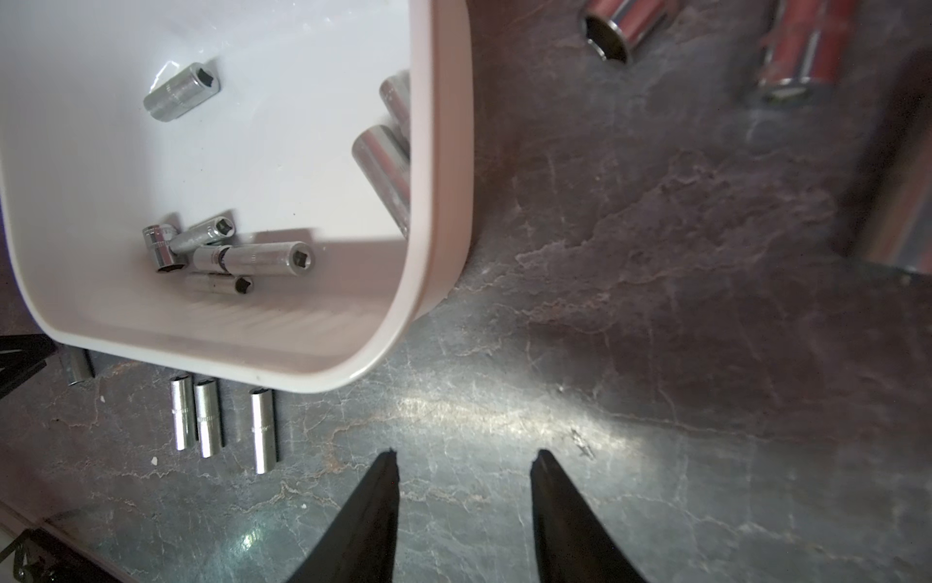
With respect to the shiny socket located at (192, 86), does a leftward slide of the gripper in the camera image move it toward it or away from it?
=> toward it
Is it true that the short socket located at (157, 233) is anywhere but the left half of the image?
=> no
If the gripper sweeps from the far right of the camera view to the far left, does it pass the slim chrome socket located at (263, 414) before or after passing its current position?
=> after
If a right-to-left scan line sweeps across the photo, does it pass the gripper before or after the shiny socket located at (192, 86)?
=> before
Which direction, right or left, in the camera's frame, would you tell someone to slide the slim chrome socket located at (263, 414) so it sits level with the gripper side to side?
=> right
